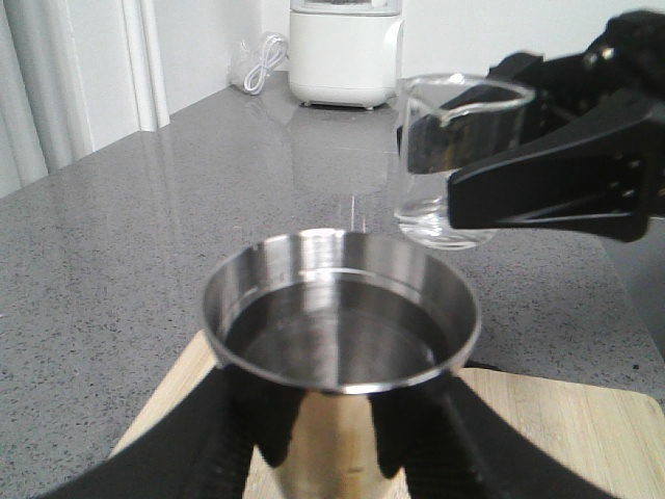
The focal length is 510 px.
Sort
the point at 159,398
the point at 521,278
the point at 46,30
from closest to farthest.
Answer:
the point at 159,398
the point at 521,278
the point at 46,30

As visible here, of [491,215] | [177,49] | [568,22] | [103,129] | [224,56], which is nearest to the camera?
[491,215]

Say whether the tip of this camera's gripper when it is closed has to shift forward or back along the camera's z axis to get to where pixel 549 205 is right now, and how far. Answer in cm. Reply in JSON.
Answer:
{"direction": "forward", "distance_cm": 7.6}

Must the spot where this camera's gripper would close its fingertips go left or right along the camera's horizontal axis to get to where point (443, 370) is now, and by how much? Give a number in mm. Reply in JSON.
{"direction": "right", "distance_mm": 17}

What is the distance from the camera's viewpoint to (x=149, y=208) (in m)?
0.550

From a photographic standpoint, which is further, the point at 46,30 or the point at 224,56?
the point at 224,56

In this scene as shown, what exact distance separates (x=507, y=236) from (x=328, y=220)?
18.1 cm

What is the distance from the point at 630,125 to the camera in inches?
6.76

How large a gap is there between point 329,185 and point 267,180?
3.10 inches

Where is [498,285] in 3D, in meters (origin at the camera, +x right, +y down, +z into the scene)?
(0.139, 0.048, 0.433)

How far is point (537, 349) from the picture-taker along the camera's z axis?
35.8 cm

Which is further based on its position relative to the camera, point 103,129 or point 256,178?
point 103,129

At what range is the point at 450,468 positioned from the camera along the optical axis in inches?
3.10

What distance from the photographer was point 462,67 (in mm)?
1244

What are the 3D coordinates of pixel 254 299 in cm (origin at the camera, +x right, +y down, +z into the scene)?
(-1.6, 1.4, 10.2)

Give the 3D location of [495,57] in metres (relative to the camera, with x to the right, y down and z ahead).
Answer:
(0.384, -0.406, 1.224)

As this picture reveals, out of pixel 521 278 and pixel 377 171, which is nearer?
pixel 521 278

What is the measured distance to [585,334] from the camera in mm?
377

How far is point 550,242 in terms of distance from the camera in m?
0.507

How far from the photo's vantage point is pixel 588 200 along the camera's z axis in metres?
0.194

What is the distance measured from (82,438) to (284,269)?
0.239m

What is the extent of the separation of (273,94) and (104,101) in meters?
0.412

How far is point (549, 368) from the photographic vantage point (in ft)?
1.122

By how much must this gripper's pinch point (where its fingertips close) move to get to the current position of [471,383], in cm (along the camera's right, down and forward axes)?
(8.1, 5.7, 18.5)

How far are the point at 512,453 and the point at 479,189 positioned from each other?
12.3cm

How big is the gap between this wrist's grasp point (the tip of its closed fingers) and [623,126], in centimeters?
13.1

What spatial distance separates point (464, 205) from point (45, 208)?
498 mm
